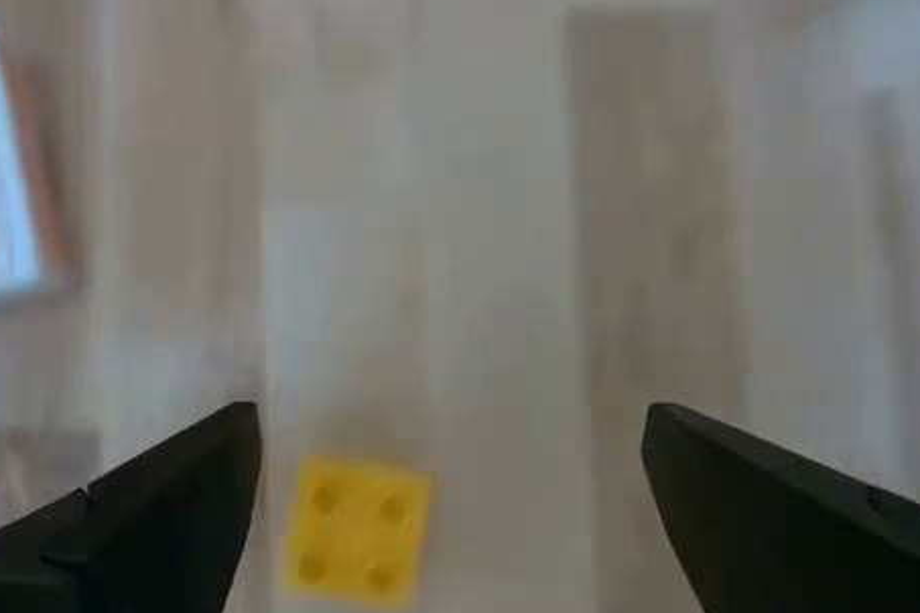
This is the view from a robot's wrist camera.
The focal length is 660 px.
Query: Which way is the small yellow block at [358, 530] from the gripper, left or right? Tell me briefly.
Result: Left, no doubt.
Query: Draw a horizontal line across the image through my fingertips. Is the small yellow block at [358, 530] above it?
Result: No.
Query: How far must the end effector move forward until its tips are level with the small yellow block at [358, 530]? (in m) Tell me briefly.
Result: 0.033 m in the pointing direction.
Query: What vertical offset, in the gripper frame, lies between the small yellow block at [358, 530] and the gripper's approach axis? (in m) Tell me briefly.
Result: Estimate: 0.044 m down.
